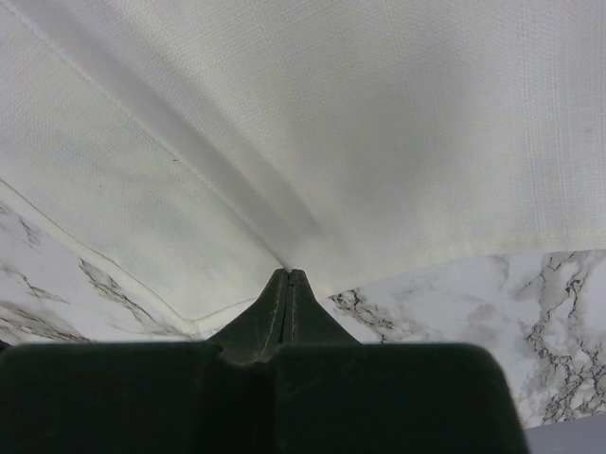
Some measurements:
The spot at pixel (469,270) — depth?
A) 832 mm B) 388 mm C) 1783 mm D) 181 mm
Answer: D) 181 mm
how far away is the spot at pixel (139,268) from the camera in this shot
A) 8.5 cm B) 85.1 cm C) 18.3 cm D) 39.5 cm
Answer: C) 18.3 cm
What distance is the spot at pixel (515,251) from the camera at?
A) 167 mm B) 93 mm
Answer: A) 167 mm
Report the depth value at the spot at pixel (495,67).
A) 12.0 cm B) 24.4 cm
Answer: A) 12.0 cm
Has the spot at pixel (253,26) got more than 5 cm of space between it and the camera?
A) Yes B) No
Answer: A) Yes
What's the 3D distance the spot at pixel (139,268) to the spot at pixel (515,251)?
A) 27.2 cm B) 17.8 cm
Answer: B) 17.8 cm
